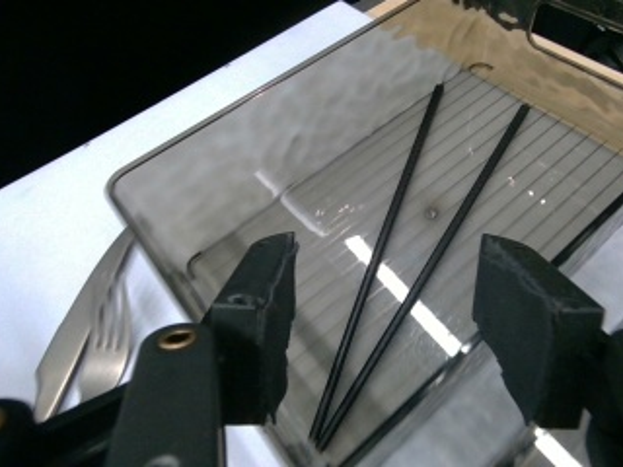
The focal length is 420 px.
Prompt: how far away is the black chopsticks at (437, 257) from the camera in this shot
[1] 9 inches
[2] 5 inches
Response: [1] 9 inches

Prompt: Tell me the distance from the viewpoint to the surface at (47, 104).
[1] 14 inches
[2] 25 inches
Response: [1] 14 inches

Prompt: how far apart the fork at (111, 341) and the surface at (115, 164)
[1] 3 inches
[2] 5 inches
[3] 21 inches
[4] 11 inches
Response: [2] 5 inches

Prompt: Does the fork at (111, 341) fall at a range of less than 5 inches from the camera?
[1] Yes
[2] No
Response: [2] No

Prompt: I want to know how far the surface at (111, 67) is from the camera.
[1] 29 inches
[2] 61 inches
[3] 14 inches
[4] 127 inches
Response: [3] 14 inches

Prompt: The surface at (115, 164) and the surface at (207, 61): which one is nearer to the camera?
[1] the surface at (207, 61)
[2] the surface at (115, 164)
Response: [2] the surface at (115, 164)

